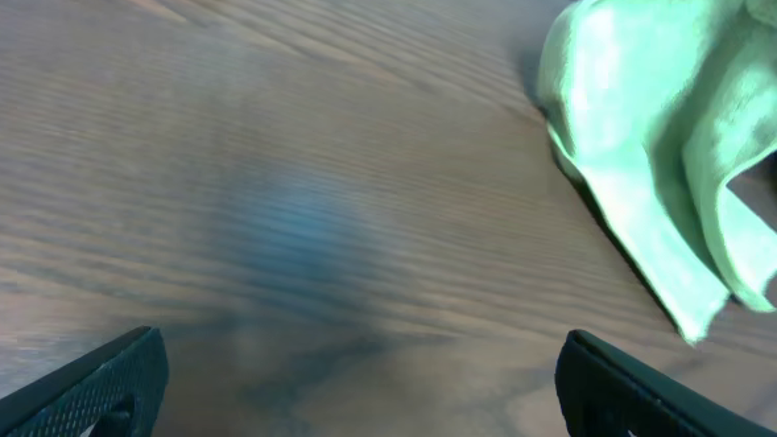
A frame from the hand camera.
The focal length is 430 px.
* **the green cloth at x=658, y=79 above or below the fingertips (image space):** above
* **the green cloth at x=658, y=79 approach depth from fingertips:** 28.0 cm
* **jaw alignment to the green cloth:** 24.3 cm right, then 0.9 cm up
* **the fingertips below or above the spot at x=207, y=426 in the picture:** above
